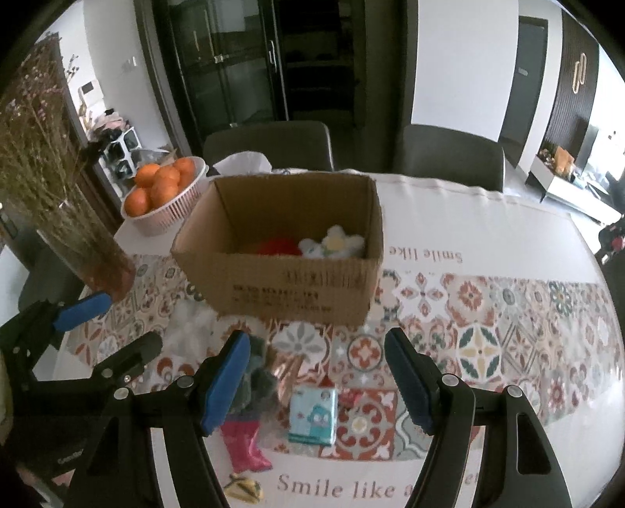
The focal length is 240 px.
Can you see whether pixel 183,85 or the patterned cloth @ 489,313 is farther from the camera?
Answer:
pixel 183,85
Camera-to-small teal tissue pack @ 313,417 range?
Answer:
22.3 cm
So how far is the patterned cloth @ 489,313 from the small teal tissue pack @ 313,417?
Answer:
31.7 cm
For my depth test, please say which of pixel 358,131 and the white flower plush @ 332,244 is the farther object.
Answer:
pixel 358,131
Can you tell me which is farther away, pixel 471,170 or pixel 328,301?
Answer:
pixel 471,170
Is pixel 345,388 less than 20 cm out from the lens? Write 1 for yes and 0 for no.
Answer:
0
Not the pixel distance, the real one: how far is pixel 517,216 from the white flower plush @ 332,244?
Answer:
52.6 cm
